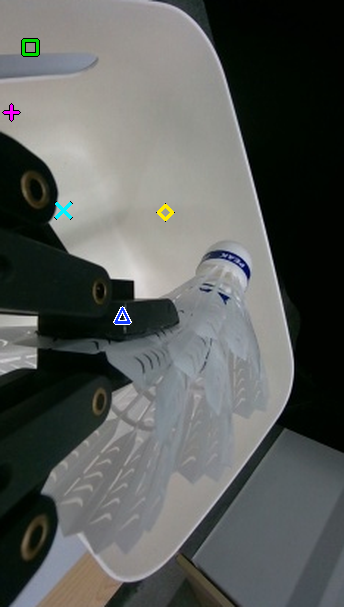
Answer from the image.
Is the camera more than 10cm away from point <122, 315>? Nope.
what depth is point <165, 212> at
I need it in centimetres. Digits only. 26.0
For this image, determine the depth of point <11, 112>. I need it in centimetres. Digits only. 19.6
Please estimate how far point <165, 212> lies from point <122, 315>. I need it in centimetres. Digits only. 19.8
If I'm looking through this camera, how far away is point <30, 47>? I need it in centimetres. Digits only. 13.9
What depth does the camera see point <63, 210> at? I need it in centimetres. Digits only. 26.4
